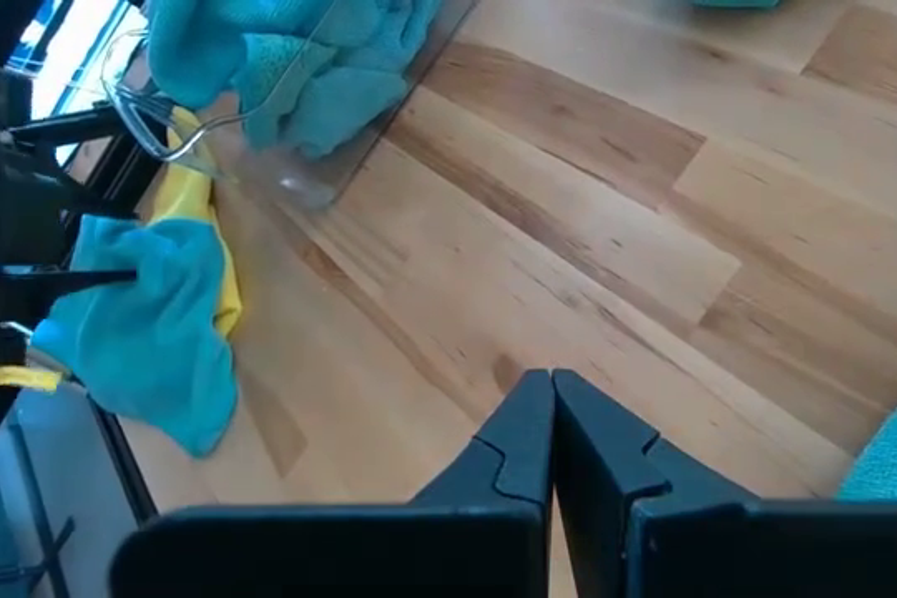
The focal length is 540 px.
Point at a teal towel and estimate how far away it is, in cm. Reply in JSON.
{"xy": [226, 44], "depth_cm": 31.8}
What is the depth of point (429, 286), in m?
0.323
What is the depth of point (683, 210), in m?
0.260
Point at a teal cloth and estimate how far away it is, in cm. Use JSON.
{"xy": [127, 333], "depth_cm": 39.9}
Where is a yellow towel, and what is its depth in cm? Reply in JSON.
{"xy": [183, 196], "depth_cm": 45.3}
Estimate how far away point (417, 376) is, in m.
0.311
